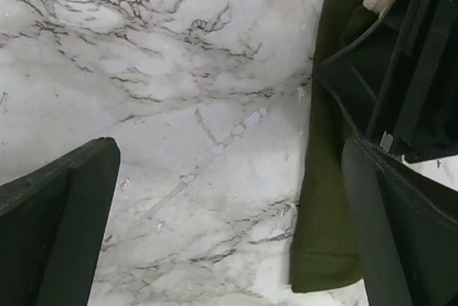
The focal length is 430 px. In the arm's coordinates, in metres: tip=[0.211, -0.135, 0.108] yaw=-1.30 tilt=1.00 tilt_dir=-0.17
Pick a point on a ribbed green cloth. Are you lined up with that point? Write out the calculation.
Ribbed green cloth: pixel (325, 263)
Spot straight below the gripper: (135, 128)
Gap right in the picture ~ 0.128 m
Gap up in the picture ~ -0.098 m
Picture right, in the arm's axes = (cos(yaw), sin(yaw)) = (cos(-1.30), sin(-1.30)) = (0.267, -0.964)
Picture up, in the arm's axes = (-sin(yaw), cos(yaw)) = (0.964, 0.267)
Move = gap right * picture right + gap up * picture up = 0.128 * (0.267, -0.964) + (-0.098) * (0.964, 0.267) = (-0.060, -0.150) m
Goal = tip + move = (0.211, -0.135) + (-0.060, -0.150) = (0.151, -0.285) m
Distance to move = sqrt((-0.060)**2 + (-0.150)**2) = 0.162 m
Lined up (within 0.02 m)? 0.162 >= 0.02, so no
